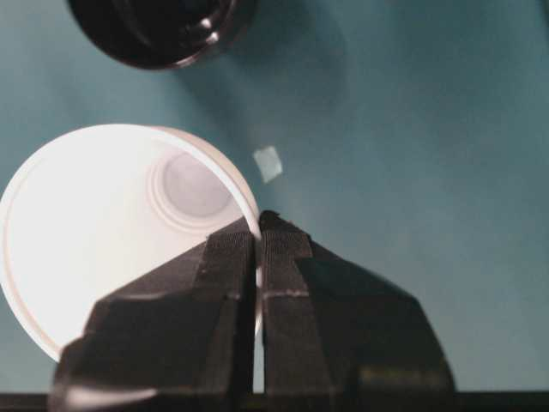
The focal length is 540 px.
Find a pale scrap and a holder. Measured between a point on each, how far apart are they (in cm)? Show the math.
Pale scrap: pixel (268, 164), depth ≈ 29.6 cm
Holder: pixel (159, 29), depth ≈ 26.6 cm
Difference in the image plane ≈ 8.3 cm
Depth difference = 29.6 - 26.6 = 3.0 cm
Distance = √(difference in the image plane² + depth difference²) = √(8.3² + 3.0²) = 8.8 cm
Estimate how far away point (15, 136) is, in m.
0.305
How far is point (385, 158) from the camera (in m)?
0.289
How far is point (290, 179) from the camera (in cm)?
29.8
